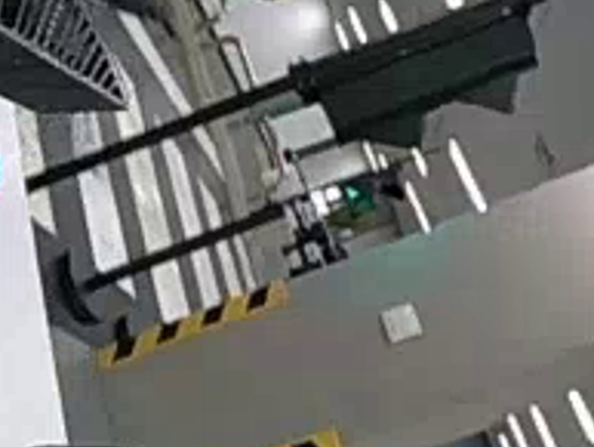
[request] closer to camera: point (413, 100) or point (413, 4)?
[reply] point (413, 100)
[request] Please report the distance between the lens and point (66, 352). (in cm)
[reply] 247
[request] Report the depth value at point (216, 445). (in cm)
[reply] 242
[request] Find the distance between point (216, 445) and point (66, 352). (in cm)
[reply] 64
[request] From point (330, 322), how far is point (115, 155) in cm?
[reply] 98
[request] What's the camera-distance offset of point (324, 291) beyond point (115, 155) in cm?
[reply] 45
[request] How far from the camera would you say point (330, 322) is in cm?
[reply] 254
